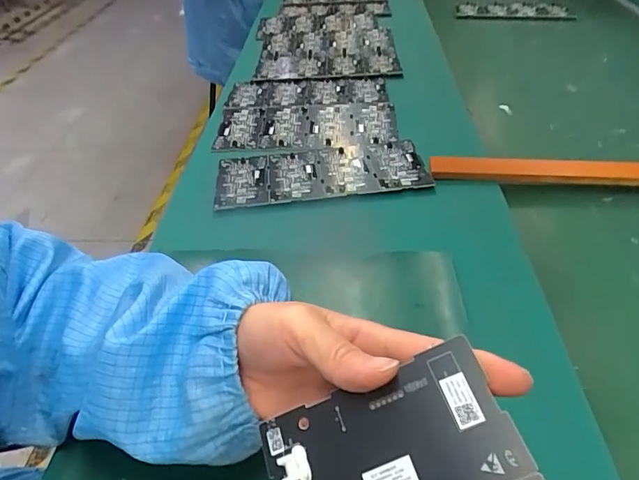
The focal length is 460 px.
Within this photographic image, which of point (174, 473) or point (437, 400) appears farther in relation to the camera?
point (174, 473)

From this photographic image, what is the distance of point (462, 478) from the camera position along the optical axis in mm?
169

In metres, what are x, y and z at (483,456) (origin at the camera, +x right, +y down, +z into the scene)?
(0.060, 0.080, 0.171)

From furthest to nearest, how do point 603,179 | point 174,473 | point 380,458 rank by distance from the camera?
point 603,179, point 174,473, point 380,458

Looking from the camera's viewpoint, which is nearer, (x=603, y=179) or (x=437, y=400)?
(x=437, y=400)

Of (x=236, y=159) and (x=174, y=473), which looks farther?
(x=236, y=159)

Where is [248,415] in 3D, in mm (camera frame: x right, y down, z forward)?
(-35, 86, 227)

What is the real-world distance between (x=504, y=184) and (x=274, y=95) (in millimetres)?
354

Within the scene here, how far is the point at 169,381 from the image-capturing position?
242 mm

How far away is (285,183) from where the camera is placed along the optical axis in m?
0.49

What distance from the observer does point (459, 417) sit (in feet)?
0.59

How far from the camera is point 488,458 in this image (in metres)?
0.17

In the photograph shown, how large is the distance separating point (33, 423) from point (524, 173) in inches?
18.74

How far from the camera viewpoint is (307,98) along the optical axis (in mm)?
654

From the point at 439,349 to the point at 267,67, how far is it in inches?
27.19

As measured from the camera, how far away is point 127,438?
0.23m

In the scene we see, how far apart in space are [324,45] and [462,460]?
2.465 ft

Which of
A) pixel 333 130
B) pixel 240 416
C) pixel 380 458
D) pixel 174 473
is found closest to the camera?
pixel 380 458

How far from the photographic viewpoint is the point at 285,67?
768 millimetres

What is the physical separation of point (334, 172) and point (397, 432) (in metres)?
0.36

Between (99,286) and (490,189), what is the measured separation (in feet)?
1.21

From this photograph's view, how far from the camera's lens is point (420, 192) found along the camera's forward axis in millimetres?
476

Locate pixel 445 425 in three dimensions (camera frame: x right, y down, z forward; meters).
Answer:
(0.049, 0.073, 0.181)
